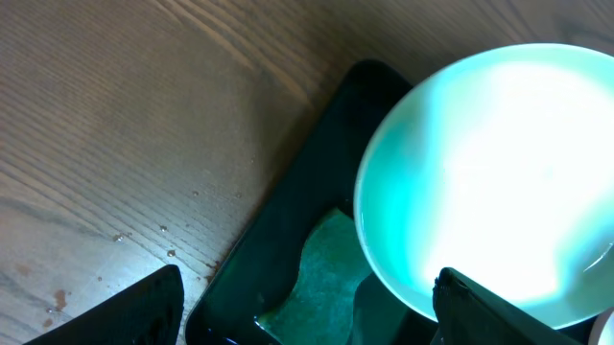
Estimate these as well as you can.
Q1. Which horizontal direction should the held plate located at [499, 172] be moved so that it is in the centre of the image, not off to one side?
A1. Left

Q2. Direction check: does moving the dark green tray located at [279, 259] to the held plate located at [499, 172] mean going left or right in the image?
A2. Right

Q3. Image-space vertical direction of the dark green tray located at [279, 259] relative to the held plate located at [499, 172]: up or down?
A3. Down

